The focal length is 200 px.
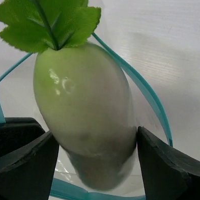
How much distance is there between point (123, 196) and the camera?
317 millimetres

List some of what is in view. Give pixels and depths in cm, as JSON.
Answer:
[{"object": "white radish", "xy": [83, 100], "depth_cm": 10.4}, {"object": "zipper", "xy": [150, 95], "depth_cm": 29.3}]

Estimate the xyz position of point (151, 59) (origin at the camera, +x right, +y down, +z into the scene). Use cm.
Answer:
(7.5, -5.8, 29.1)

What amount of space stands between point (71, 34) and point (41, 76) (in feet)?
0.09

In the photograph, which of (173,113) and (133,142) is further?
(173,113)

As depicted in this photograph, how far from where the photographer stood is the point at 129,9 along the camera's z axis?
0.31m

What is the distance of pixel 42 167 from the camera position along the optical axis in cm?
11.0

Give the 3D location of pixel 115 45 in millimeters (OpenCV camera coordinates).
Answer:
(24, -86, 319)

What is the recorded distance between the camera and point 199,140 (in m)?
0.26

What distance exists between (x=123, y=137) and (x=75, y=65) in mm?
52

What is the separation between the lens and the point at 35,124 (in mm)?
144

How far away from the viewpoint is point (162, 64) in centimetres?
28.4

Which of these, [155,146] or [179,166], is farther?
[155,146]

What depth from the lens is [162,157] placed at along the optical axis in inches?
3.52

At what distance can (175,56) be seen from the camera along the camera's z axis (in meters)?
0.28

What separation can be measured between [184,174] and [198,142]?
0.736 feet

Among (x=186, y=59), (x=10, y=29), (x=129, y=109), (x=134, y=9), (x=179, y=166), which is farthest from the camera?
(x=134, y=9)

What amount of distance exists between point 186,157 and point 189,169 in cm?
1.8
